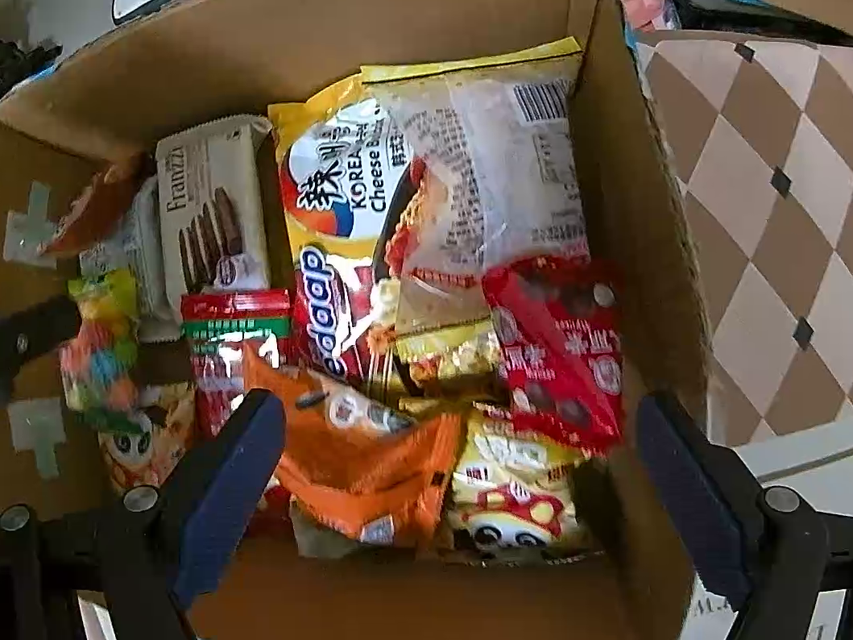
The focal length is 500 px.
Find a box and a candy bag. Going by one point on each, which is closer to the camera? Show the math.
Box: at (254, 42), depth ≈ 18.6 cm
Candy bag: at (553, 308), depth ≈ 14.2 cm
Comparison: 14.2 < 18.6
Closer to the camera: candy bag
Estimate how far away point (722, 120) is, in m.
0.229
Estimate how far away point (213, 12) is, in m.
0.163
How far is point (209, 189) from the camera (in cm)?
22.3
